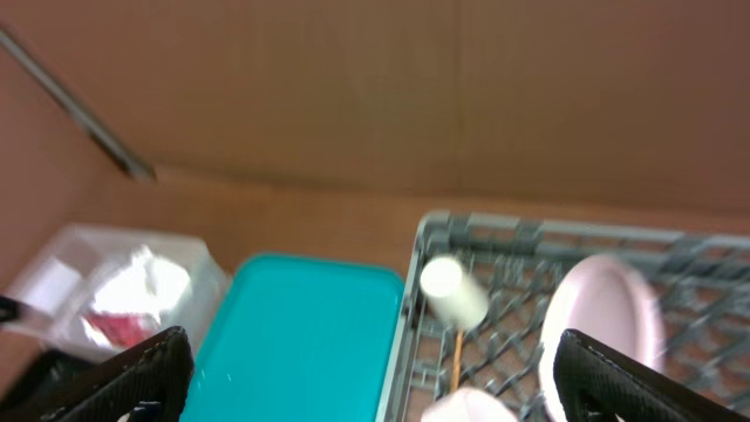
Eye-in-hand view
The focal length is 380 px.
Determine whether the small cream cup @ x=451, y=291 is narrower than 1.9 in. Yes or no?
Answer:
No
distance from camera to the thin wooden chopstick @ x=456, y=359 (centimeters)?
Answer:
50.0 cm
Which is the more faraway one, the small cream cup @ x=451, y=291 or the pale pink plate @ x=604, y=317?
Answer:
The small cream cup
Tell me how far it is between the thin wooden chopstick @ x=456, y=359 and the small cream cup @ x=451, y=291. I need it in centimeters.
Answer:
10.1 cm
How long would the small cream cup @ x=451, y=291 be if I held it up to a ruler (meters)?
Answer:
0.104 m
